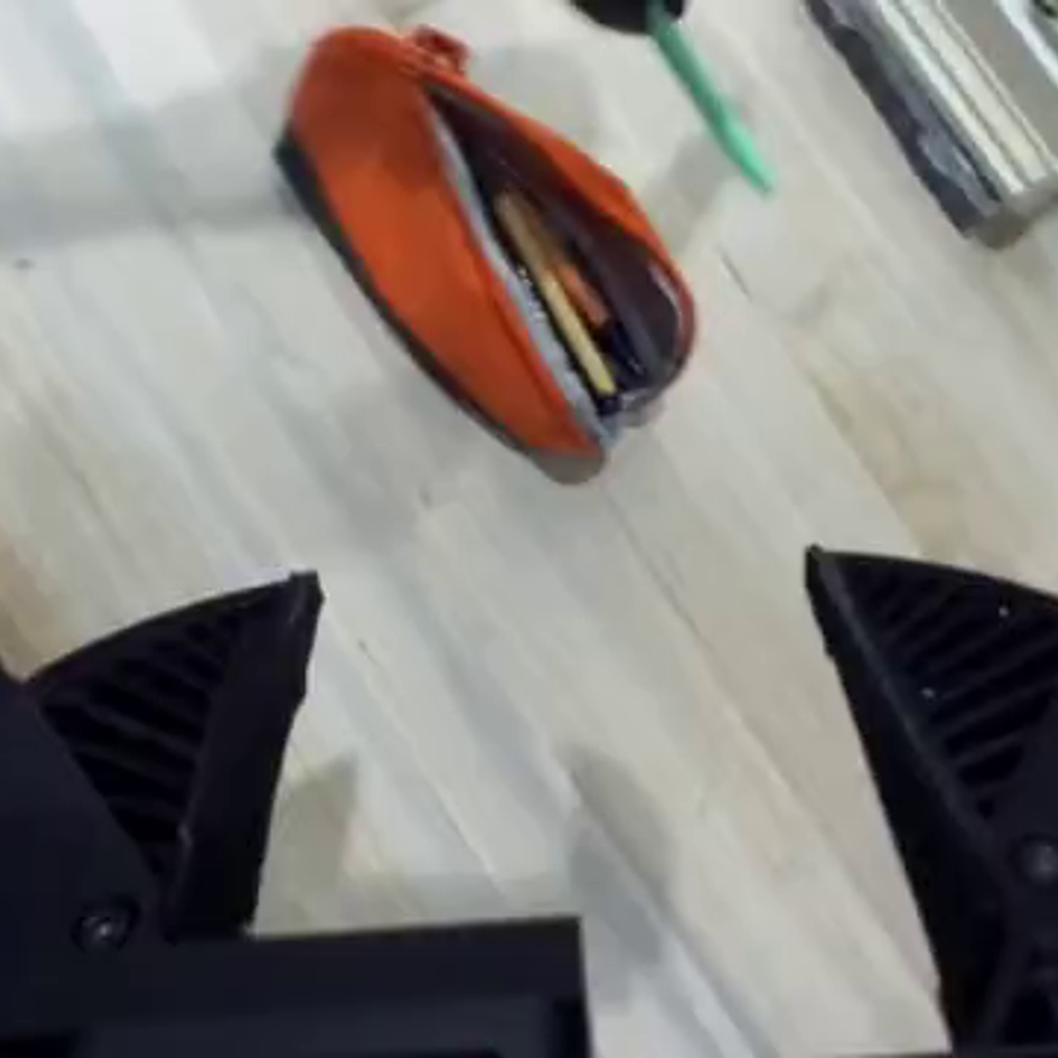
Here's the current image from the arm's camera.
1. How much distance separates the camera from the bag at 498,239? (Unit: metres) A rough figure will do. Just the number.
0.50
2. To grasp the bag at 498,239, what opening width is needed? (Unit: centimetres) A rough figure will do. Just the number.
12
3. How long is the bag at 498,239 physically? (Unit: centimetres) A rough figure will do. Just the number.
23
